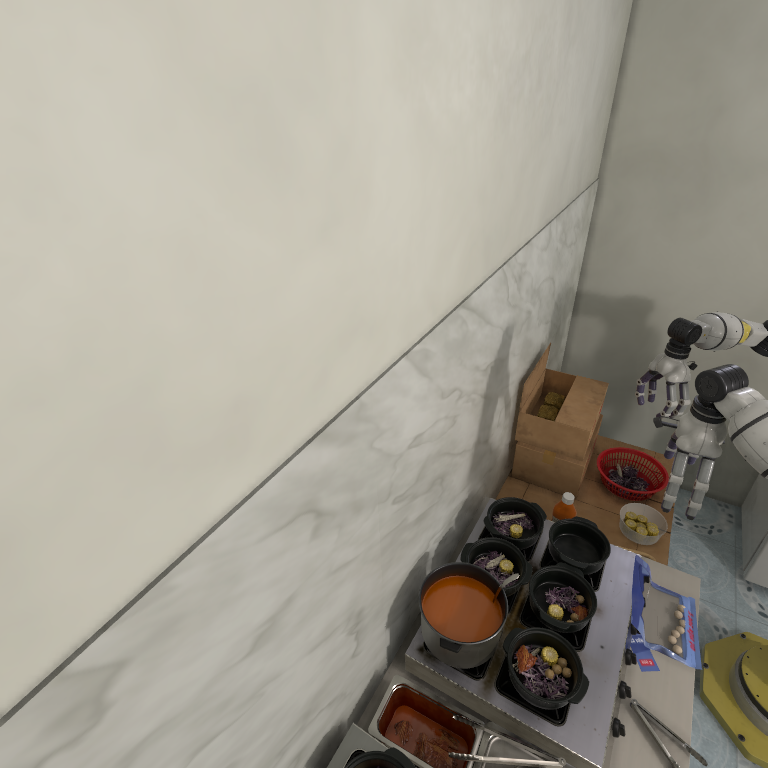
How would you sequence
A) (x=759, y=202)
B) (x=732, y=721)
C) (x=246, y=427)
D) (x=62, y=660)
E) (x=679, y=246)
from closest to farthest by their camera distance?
(x=62, y=660) → (x=246, y=427) → (x=732, y=721) → (x=759, y=202) → (x=679, y=246)

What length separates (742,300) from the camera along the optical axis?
7.897ft

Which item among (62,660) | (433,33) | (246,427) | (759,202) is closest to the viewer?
(62,660)

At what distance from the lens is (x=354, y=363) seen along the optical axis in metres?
0.850

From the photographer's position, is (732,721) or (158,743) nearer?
(158,743)

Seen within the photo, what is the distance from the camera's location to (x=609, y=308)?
9.055 ft

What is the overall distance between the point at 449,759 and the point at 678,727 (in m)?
0.637

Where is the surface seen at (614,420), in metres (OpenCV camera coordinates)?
(1.480, 0.234, 3.083)

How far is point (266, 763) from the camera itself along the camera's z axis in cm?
94.5

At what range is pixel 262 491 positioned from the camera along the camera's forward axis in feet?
2.307

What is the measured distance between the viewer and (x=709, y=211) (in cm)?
230.1

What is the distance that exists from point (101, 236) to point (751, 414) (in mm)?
1300

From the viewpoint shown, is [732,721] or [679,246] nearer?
[732,721]

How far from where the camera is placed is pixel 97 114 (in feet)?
1.287

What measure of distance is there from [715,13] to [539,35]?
1.383 meters

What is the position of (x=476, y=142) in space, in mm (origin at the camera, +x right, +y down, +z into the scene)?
(203, -530, 1054)

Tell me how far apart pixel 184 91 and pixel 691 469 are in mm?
3377

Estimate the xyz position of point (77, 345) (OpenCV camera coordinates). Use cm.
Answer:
(-27.3, -3.4, 42.7)

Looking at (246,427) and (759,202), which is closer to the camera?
(246,427)

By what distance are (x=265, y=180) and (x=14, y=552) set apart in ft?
1.489

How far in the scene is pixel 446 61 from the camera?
33.53 inches

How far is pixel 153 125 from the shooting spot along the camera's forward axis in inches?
17.09

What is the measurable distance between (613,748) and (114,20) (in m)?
1.747
